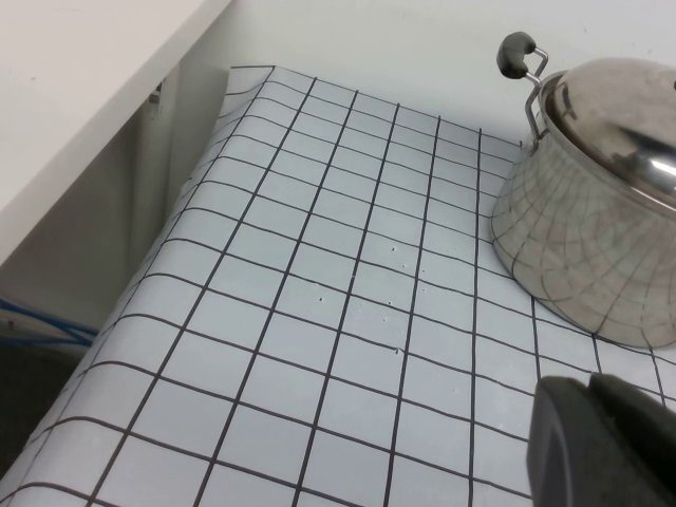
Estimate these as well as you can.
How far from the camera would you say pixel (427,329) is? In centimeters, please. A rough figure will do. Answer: About 47 cm.
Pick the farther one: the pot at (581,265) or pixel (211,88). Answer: Pixel (211,88).
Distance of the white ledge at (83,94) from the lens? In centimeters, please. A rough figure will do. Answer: About 44 cm.
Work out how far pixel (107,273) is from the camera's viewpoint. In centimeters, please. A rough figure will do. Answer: About 88 cm.
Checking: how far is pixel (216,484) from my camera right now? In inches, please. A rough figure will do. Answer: About 13 in.
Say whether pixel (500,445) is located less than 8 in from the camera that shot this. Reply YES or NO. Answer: NO.
